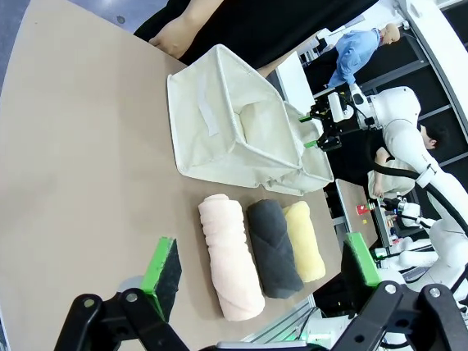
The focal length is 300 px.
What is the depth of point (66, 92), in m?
0.349
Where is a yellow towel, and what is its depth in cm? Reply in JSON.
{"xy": [304, 239], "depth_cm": 73.4}
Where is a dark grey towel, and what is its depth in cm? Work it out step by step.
Position in the image: (273, 246)
Edge pixels: (259, 201), (286, 297)
Apparent size = sqrt((286 - 259)**2 + (297 - 201)**2) = 100 px
Real size ~ 20.9 cm
Distance from the camera = focal length * real size / apparent size = 300 * 20.9 / 100 = 62.7 cm
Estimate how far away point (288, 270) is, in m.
0.569
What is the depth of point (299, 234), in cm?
74.0
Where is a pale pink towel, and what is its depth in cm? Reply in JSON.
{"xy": [230, 258], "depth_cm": 45.6}
